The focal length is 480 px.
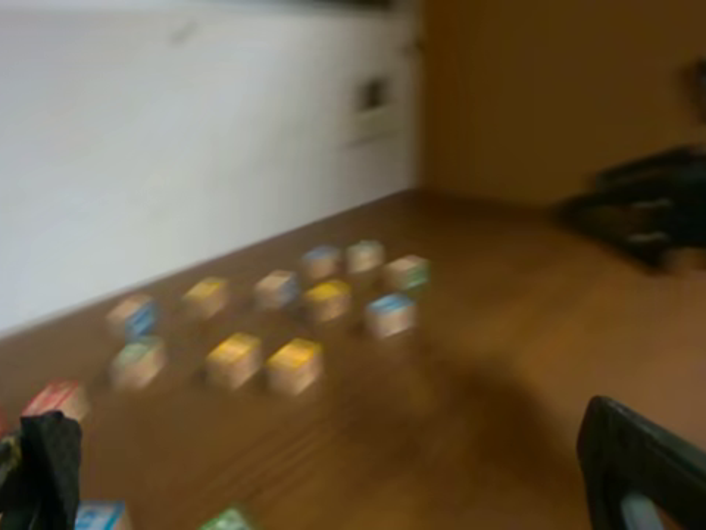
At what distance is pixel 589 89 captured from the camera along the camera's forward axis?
0.883 m

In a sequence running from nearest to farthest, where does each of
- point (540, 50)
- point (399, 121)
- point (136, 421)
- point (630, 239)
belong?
1. point (630, 239)
2. point (136, 421)
3. point (540, 50)
4. point (399, 121)

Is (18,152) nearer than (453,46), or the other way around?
(18,152)

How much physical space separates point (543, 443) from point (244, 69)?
0.664 m

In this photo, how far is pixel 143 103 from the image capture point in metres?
0.624

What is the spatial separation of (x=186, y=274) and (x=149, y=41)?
0.325m

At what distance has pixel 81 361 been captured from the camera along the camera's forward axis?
489 mm

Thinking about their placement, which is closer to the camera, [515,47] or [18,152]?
[18,152]

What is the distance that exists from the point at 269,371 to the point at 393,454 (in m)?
0.141

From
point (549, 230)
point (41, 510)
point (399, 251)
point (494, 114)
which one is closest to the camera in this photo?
point (41, 510)

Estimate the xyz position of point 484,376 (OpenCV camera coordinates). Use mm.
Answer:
(125, 106, 468)

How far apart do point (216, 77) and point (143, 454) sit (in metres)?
0.554

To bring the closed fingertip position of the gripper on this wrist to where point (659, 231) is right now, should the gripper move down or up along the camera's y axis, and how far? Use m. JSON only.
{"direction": "up", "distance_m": 0.055}

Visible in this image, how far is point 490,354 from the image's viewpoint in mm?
503

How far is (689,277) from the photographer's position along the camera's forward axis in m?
0.675

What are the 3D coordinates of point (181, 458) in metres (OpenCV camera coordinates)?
(-0.135, 0.152, 0.364)

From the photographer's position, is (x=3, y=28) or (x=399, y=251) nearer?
(x=3, y=28)

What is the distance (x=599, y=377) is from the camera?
465 millimetres

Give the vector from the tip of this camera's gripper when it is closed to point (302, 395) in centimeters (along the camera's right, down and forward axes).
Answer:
(-3.9, 8.7, 34.5)

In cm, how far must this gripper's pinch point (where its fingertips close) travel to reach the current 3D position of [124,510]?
30.3

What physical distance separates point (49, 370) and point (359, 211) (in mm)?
669

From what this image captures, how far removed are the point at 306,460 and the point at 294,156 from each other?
0.623 meters

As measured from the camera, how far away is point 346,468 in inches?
14.09

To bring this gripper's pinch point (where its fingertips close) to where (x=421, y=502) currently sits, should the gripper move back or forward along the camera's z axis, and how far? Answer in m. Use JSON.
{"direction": "forward", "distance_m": 0.237}

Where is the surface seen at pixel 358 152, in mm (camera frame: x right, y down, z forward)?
(9, -240, 1027)

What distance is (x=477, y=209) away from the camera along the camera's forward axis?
0.991 meters

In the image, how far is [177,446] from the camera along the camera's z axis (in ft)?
1.234
